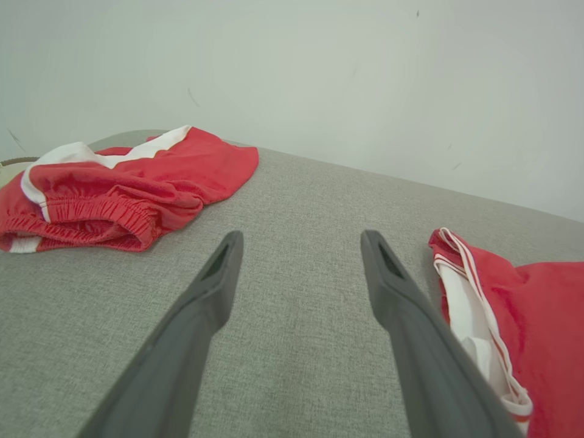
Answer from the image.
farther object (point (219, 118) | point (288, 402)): Point (219, 118)
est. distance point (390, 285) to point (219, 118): 598 millimetres
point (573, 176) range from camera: 570 millimetres
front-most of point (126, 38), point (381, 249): Point (381, 249)
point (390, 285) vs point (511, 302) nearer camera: Point (390, 285)
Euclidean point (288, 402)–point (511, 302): 172 millimetres
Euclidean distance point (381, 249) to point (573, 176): 730 millimetres
